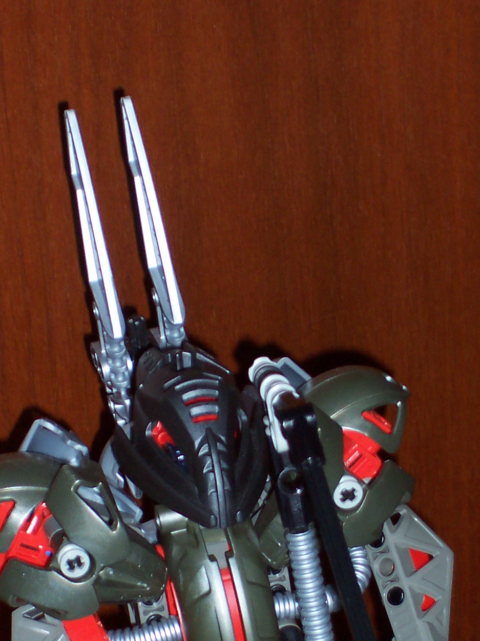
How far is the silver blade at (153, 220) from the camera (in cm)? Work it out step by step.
Edges: (130, 97), (176, 346)
Physical size ≈ 6.0 cm
Apparent size = √((176 − 130)² + (346 − 97)²) = 253 px
Focal length ≈ 3350 px
Distance = focal length × physical size / apparent size = 3350 × 6.0 / 253 = 79.4 cm
